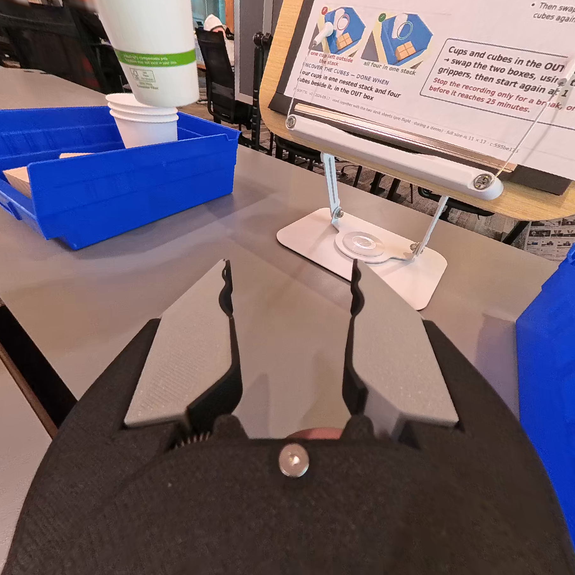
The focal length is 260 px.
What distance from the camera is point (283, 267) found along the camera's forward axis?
329 millimetres

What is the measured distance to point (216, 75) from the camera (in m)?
2.44

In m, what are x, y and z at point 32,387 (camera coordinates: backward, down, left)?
(-0.193, 0.074, 0.188)

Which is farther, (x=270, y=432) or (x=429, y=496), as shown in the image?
(x=270, y=432)

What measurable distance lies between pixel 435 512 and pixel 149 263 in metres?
0.33

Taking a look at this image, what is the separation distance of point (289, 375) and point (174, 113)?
40.0 centimetres

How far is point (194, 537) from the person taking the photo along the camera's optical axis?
41mm

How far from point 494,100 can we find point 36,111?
0.55 meters

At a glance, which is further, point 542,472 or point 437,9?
point 437,9

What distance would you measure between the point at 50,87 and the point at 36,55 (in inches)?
32.60

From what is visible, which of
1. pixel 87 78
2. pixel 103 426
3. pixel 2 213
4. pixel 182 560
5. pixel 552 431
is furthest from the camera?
pixel 87 78

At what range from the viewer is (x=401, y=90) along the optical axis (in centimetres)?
22.5

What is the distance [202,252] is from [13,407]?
0.21 m

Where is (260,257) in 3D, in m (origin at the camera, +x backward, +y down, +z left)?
(-0.340, -0.041, 0.036)

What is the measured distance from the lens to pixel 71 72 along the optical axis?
1.42 meters

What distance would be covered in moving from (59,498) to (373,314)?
90 mm

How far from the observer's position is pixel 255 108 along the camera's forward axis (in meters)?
0.74

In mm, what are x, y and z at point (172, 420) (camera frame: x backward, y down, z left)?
(-61, 31, 27)

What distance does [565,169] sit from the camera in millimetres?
177

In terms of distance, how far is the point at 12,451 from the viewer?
0.16 m

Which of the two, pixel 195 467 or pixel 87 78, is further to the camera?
pixel 87 78

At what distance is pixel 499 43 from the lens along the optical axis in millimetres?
186

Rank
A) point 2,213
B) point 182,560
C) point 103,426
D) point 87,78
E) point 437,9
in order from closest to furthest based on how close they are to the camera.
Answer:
1. point 182,560
2. point 103,426
3. point 437,9
4. point 2,213
5. point 87,78
